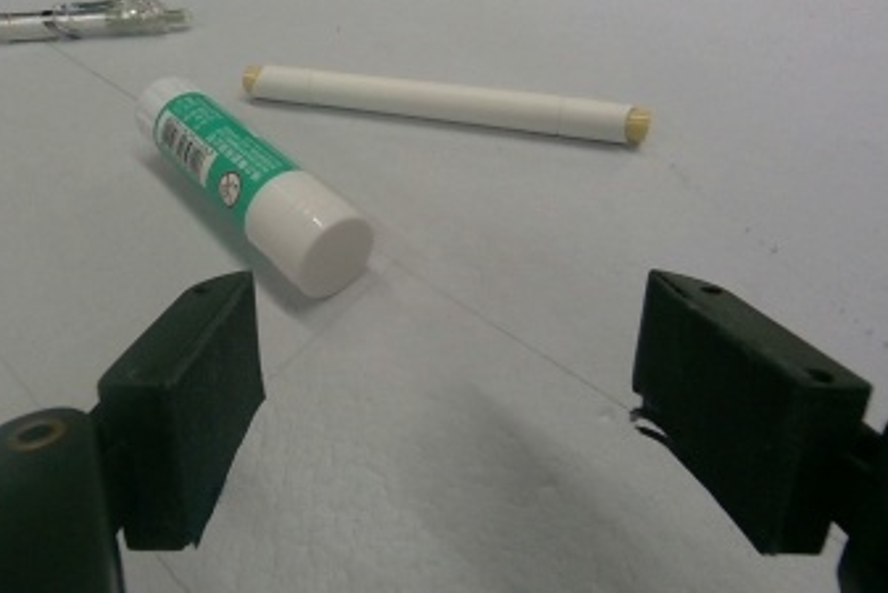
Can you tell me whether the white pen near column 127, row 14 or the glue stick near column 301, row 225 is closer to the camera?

glue stick

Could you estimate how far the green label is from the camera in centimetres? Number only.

16.9

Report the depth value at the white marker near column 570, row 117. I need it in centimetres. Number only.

19.0

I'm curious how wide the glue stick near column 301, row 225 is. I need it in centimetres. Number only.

2.2

